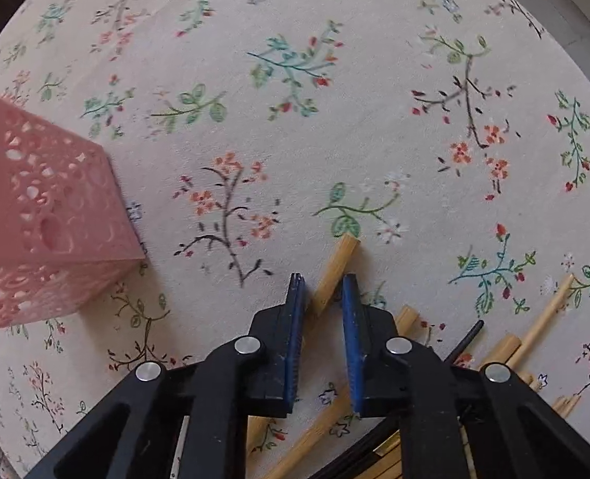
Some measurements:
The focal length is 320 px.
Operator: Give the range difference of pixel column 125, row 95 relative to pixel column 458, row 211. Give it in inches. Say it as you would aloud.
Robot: One inch.
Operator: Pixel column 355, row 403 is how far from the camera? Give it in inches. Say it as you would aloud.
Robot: Three inches.
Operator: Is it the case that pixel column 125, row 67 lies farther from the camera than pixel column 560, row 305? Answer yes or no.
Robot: Yes.
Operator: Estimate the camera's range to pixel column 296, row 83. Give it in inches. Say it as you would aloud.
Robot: Five inches.
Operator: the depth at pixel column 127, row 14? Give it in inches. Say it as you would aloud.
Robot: Six inches.
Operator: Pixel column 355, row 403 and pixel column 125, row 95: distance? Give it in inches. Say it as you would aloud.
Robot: Seven inches.
